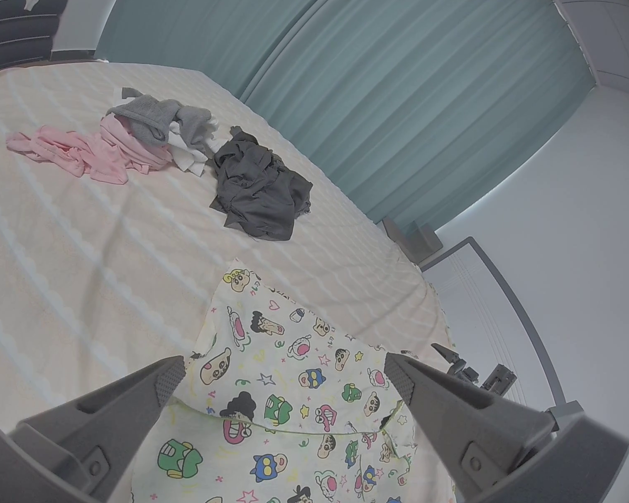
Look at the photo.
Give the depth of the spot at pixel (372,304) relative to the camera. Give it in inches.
roughly 26.5 in

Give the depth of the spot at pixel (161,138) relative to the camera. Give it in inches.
roughly 12.0 in

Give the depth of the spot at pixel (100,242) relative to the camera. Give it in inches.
roughly 8.1 in

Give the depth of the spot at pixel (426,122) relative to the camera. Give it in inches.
roughly 48.5 in

